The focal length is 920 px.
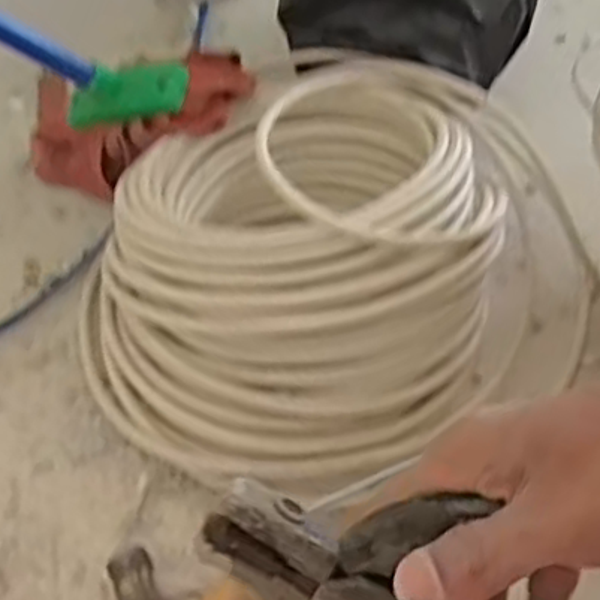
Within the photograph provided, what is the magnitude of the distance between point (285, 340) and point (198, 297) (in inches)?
2.53

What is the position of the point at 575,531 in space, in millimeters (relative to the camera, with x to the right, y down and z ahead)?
(82, 69, 275)

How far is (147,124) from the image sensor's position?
0.726m

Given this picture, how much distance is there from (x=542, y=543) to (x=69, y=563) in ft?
1.291

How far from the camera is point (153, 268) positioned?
0.626 meters

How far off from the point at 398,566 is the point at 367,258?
30.3 cm

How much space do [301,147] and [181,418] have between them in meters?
0.246

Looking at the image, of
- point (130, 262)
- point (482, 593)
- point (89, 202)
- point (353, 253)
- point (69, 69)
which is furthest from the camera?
point (89, 202)

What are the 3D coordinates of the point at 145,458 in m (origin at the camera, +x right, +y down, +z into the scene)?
(-0.104, 0.107, 0.630)

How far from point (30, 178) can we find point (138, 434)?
30.1cm

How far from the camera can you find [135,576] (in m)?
0.561

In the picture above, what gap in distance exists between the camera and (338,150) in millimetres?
736

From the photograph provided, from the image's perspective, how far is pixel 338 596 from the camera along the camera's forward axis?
305mm

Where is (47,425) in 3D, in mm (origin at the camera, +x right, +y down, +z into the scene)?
(-177, 88, 659)

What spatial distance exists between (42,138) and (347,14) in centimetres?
29.5

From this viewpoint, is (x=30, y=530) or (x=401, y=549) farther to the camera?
(x=30, y=530)

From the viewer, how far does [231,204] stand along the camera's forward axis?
73.2 centimetres

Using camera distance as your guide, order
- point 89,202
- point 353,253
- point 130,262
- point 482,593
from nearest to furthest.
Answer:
1. point 482,593
2. point 353,253
3. point 130,262
4. point 89,202

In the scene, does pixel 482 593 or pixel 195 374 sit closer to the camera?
pixel 482 593

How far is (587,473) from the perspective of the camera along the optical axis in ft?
0.904

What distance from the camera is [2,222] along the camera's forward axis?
2.585 ft

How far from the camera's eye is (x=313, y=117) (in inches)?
28.78
